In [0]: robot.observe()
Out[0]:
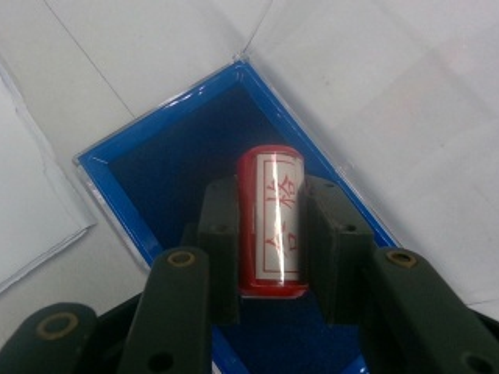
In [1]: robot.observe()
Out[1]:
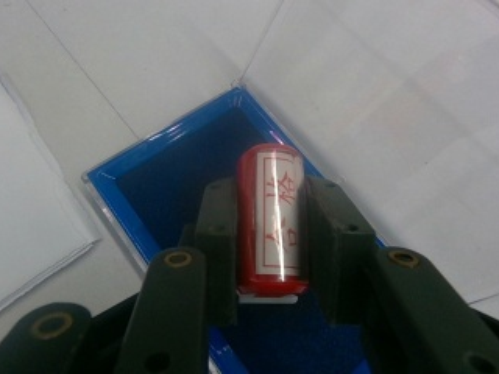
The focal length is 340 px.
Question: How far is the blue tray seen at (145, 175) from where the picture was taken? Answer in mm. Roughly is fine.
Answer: ~141 millimeters.

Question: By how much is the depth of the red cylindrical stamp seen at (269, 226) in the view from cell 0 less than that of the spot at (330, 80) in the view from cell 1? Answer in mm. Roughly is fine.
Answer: 102 millimeters.

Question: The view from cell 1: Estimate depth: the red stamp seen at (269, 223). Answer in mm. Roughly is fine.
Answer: ~91 millimeters.

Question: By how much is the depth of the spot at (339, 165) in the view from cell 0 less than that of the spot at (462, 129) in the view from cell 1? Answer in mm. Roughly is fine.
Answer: 33 millimeters.

